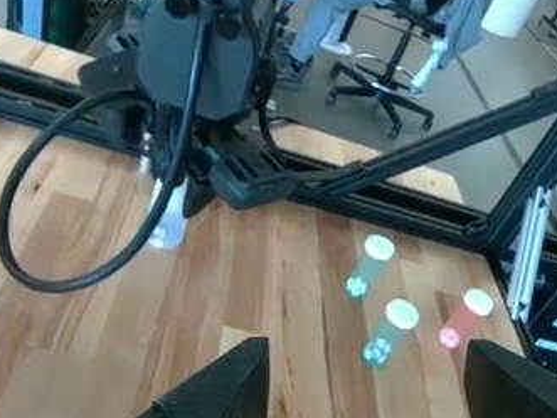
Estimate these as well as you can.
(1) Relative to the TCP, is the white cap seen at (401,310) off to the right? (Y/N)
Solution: Y
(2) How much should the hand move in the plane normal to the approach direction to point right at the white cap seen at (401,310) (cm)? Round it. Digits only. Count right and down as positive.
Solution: [5, 13]
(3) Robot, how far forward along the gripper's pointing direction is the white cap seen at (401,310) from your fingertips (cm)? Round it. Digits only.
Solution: 31
